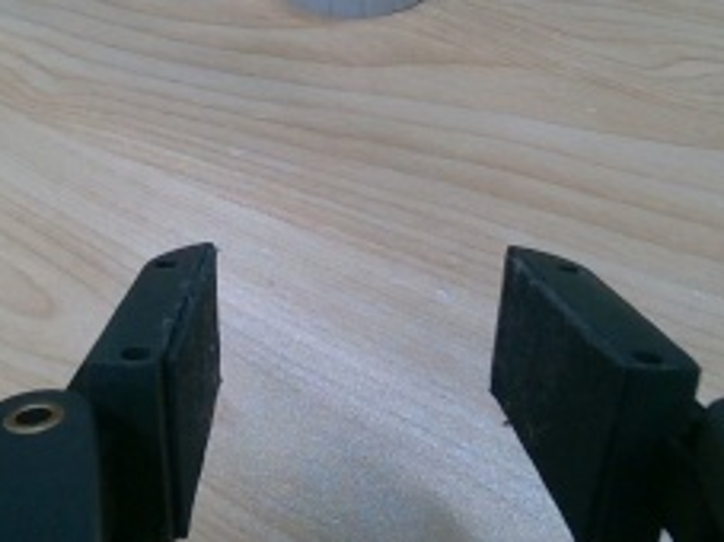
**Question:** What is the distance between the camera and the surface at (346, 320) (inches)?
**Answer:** 5.9 inches

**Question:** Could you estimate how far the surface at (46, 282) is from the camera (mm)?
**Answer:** 154 millimeters

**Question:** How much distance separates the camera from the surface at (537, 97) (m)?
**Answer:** 0.198 meters

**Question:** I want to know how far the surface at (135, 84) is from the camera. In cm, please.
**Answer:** 20.0 centimeters

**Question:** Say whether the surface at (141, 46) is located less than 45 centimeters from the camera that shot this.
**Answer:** yes

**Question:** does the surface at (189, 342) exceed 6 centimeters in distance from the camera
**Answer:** yes

